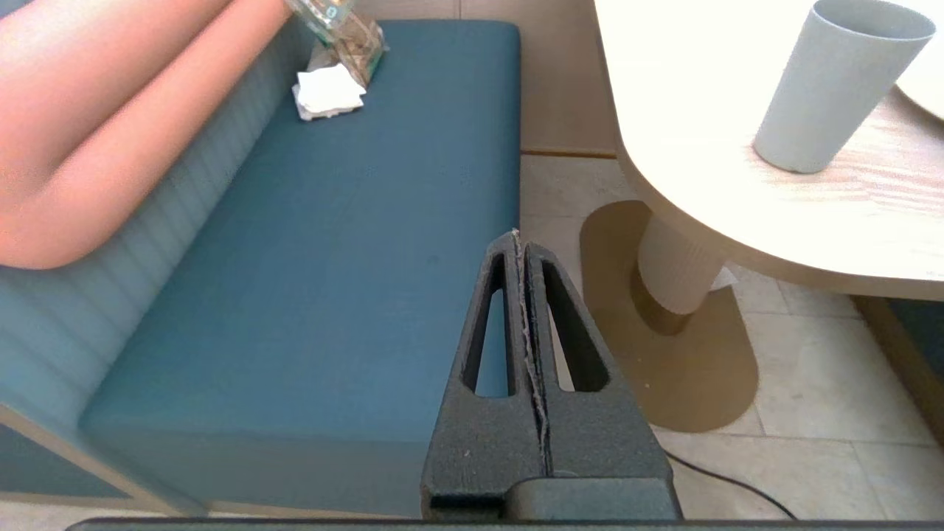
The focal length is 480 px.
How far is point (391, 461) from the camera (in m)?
0.597
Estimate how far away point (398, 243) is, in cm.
74.5
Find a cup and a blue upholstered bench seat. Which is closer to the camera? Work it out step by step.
Cup: pixel (863, 37), depth ≈ 31.4 cm
Blue upholstered bench seat: pixel (270, 393), depth ≈ 58.1 cm
Compare the depths: 31.4 < 58.1
Answer: cup
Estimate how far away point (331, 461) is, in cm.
60.8
